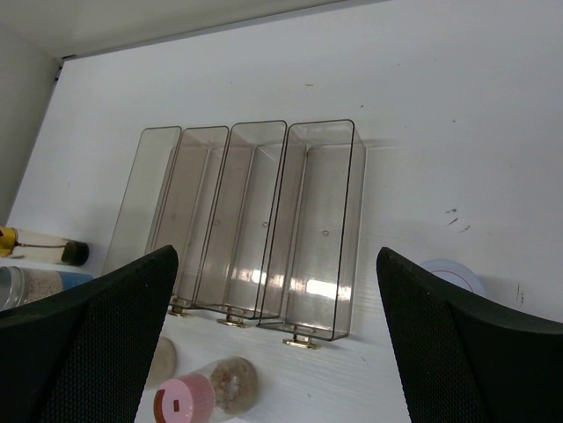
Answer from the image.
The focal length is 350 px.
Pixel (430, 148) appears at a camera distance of 39 cm.
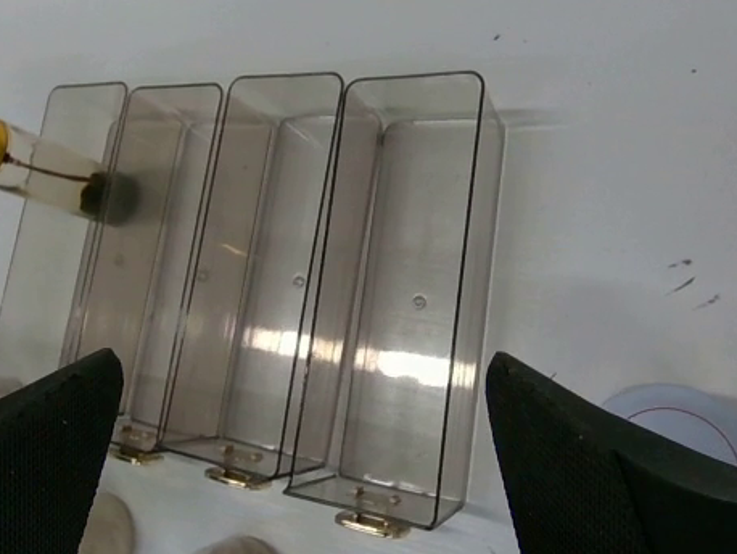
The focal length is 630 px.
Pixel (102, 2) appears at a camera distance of 53 cm.
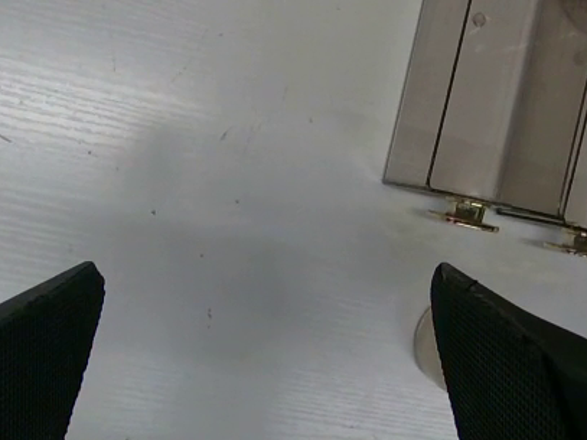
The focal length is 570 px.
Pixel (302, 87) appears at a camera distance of 32 cm.
